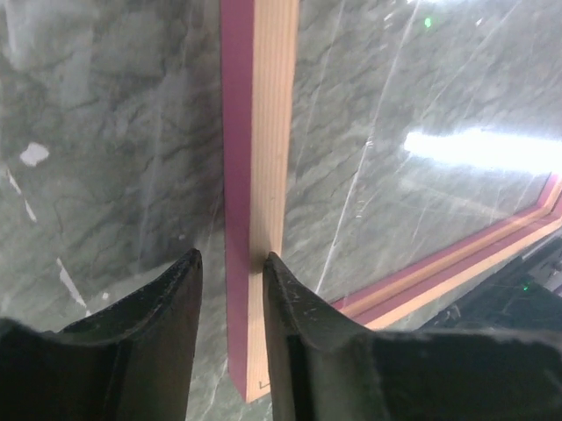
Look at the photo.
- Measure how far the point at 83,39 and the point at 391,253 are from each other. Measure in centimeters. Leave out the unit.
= 21.1
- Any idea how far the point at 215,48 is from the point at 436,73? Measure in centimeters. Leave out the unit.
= 12.0
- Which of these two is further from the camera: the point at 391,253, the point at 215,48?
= point at 391,253
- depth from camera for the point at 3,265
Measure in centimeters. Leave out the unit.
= 11.1
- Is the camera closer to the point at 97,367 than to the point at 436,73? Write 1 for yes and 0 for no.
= 1
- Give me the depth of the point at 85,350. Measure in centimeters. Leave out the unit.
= 4.0
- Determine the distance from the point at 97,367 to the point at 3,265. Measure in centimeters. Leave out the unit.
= 9.3
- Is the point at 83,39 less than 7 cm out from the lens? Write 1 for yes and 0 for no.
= 0
